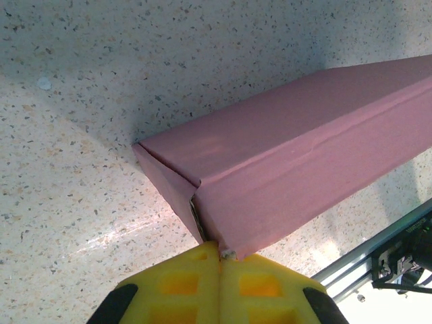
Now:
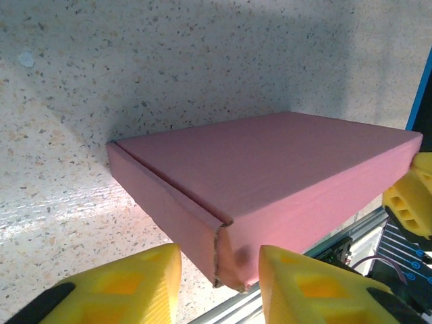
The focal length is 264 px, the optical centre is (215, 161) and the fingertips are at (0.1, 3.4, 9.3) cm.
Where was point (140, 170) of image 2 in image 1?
[147, 159]
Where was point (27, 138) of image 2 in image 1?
[62, 151]
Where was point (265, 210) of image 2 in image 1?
[244, 166]
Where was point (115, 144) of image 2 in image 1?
[137, 142]
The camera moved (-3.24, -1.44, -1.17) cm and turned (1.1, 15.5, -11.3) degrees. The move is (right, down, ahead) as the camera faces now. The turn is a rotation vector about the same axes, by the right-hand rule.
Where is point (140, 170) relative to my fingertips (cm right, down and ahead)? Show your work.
Same point in image 1: (147, 159)
Lens distortion: small
Without the rotation = (147, 159) rotated by (-1.1, -15.5, 11.3) degrees = (65, 142)
Shift in x = 65 - 140 = -75 px
Pixels from centre = 65 - 215 = -150 px
Depth = (focal length × move right - pixels from centre × move ahead) / shift = (264 × (-3.24) - (-150) × (-1.17)) / (-75) = (-855.36 - 175.5) / (-75) = -1030.86 / (-75) = 13.7 cm
Right of the camera = (x - centre x) × depth / focal length = (140 - 215) × 13.7 / 264 = -3.9 cm
Down from the camera = (y - centre y) × depth / focal length = (170 - 161) × 13.7 / 264 = 0.5 cm
From the fingertips = (right, down, depth) - fingertips = (-3.9, 0.5, 13.7) - (0.1, 3.4, 9.3) = (-4.0, -2.9, 4.4) cm
Between the fingers? no
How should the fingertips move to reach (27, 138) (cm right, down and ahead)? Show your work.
Same point in image 1: (62, 151)
Lens distortion: small
Without the rotation = (62, 151) rotated by (-1.1, -15.5, 11.3) degrees = (-47, 110)
Shift in x = -47 - 27 = -74 px
Pixels from centre = -47 - 215 = -262 px
Depth = (focal length × move right - pixels from centre × move ahead) / shift = (264 × (-3.24) - (-262) × (-1.17)) / (-74) = (-855.36 - 306.54) / (-74) = -1161.9 / (-74) = 15.7 cm
Right of the camera ≈ -11.4 cm
Down from the camera ≈ -1.4 cm
From the fingertips = (right, down, depth) - fingertips = (-11.4, -1.4, 15.7) - (0.1, 3.4, 9.3) = (-11.5, -4.8, 6.4) cm
Between the fingers? no
